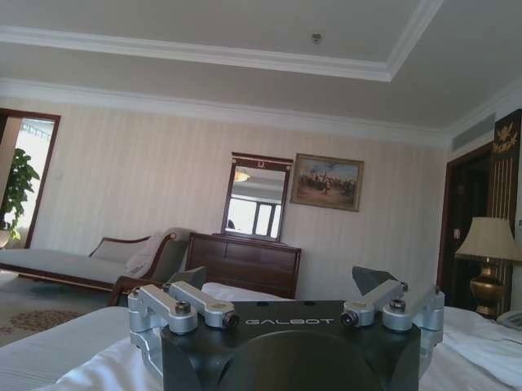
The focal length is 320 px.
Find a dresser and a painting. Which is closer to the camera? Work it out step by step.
Dresser: pixel (249, 264), depth ~ 323.3 cm
Painting: pixel (327, 182), depth ~ 375.6 cm
Comparison: 323.3 < 375.6
Answer: dresser
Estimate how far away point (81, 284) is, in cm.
307.4
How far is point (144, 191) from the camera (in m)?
3.89
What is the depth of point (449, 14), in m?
2.03
